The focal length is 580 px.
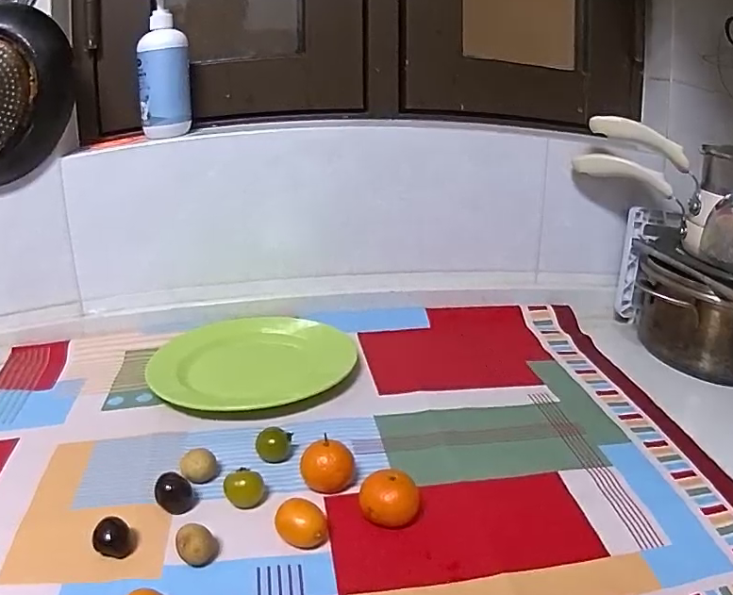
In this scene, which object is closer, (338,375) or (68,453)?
(68,453)

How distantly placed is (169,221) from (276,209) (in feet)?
0.418

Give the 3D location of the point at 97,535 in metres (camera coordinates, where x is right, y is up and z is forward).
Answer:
(-0.180, -0.148, 0.331)

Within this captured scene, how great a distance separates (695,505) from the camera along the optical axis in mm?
388

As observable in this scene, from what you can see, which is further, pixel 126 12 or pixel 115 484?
pixel 126 12

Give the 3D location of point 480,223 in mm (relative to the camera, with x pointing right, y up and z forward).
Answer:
(142, 97, 727)

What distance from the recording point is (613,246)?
763 mm

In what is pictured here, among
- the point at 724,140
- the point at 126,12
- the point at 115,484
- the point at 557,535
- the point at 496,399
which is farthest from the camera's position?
the point at 724,140

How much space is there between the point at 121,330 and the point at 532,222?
53.5 cm

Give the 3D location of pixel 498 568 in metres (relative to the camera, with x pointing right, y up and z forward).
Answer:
(0.086, -0.168, 0.332)

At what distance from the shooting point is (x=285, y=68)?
27.21 inches

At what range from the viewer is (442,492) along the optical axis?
408 mm

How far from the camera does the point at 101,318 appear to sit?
0.667 metres

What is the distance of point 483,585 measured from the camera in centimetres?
31.8

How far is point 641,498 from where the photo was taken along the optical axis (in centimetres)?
39.8

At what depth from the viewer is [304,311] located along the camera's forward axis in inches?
27.97

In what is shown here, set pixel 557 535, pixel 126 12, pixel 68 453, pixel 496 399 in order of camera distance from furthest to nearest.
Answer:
pixel 126 12 → pixel 496 399 → pixel 68 453 → pixel 557 535

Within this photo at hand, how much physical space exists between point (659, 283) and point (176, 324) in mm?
583

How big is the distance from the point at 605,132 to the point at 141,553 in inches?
25.70

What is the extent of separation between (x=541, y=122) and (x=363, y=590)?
0.662 metres

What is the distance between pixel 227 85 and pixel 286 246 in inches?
8.83

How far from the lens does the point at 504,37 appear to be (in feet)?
2.375
